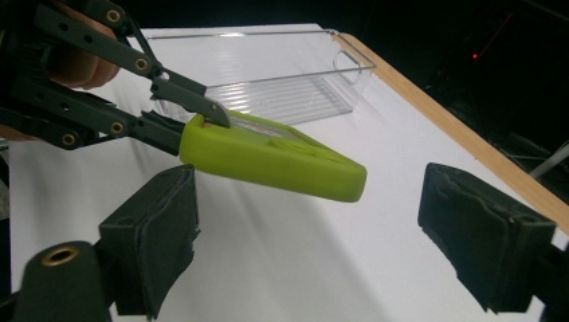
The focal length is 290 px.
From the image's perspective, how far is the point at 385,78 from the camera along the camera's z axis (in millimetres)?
545

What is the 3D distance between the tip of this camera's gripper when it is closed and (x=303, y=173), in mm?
7

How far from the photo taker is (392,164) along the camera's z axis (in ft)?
1.176

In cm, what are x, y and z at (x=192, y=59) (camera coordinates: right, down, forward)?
(-13.0, -14.4, 41.5)

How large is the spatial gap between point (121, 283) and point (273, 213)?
21.4 centimetres

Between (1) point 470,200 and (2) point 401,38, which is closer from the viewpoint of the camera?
(1) point 470,200

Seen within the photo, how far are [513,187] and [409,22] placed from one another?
123.7cm

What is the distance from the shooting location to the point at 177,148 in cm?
14.2

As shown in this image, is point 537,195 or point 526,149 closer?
point 537,195

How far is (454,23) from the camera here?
1.268 m

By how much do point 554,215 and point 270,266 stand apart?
15.60 inches

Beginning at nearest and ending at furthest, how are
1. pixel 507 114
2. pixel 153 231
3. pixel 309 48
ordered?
pixel 153 231 < pixel 309 48 < pixel 507 114

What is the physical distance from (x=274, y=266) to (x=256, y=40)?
389 millimetres

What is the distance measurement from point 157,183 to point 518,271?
0.088 m

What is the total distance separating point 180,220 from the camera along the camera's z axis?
3.02 inches

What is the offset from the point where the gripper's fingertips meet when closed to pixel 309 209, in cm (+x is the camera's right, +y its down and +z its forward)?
(1.6, 4.2, 17.3)

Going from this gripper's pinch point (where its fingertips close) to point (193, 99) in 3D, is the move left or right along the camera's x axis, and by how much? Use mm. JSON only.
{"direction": "left", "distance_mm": 52}

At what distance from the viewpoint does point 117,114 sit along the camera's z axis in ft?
0.456

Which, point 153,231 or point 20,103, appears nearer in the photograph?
point 153,231

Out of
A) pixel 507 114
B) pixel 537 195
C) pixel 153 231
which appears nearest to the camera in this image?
pixel 153 231

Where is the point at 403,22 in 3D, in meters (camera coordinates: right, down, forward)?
(0.577, -0.672, 1.404)

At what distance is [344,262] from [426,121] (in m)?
0.288

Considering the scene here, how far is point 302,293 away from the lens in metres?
0.230

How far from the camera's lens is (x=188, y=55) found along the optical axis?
1.376ft

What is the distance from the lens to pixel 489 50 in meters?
1.597

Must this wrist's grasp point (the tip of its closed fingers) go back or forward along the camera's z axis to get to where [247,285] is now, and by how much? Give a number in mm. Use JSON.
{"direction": "forward", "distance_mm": 113}

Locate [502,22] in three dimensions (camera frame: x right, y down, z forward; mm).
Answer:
(1144, -727, 1516)
